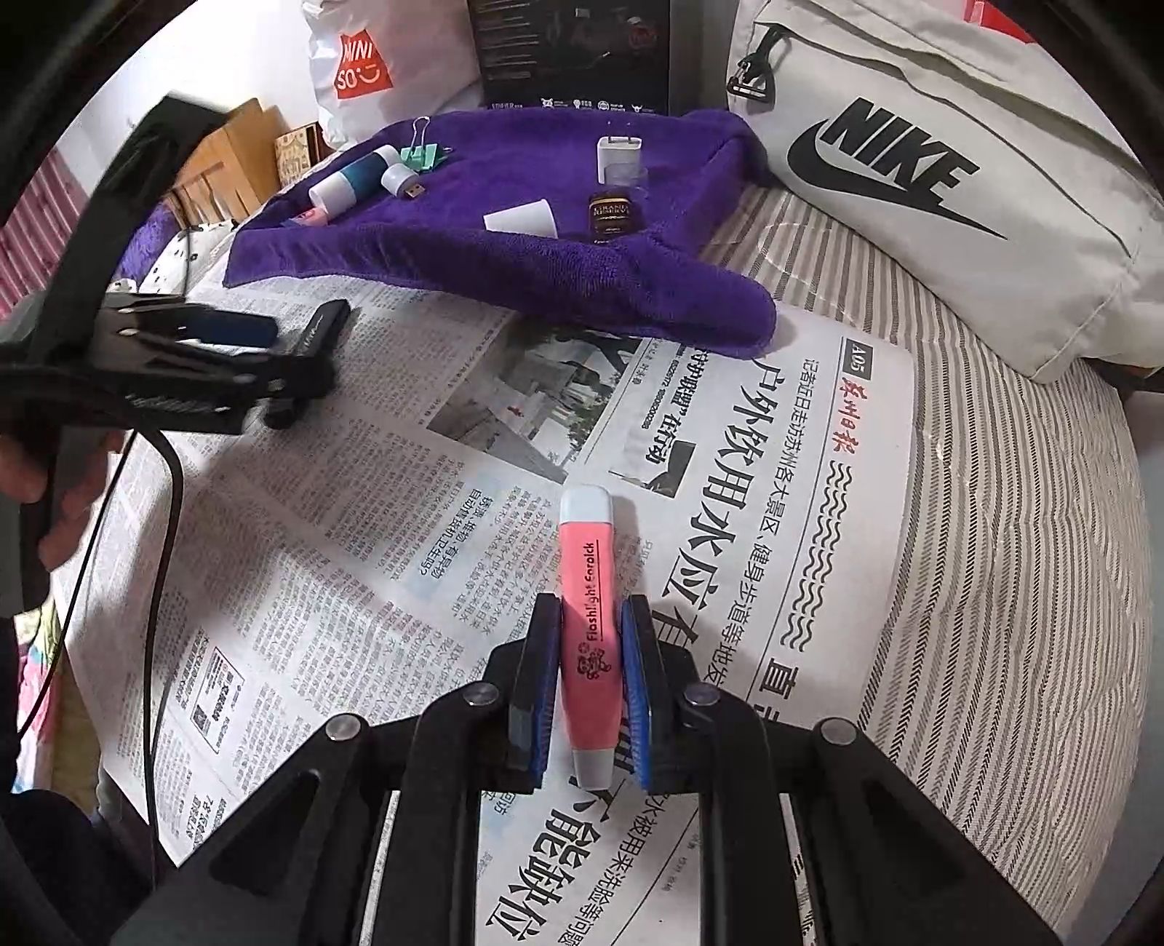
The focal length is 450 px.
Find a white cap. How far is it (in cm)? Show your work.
Position in the image: (583, 503)
Edge pixels: (560, 503), (612, 504)
Apparent size = √((612 − 560)² + (504 − 503)²) = 52 px
True size ≈ 1.5 cm
Distance = focal length × true size / apparent size = 450 × 1.5 / 52 = 13.0 cm
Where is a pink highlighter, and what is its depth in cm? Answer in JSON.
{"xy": [591, 665], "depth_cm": 11.0}
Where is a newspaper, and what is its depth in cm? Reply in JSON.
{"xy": [357, 557], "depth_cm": 13.9}
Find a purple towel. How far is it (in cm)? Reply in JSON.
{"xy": [644, 284], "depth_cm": 14.8}
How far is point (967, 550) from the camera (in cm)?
12.7
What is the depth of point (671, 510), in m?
0.142
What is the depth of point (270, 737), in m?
0.111
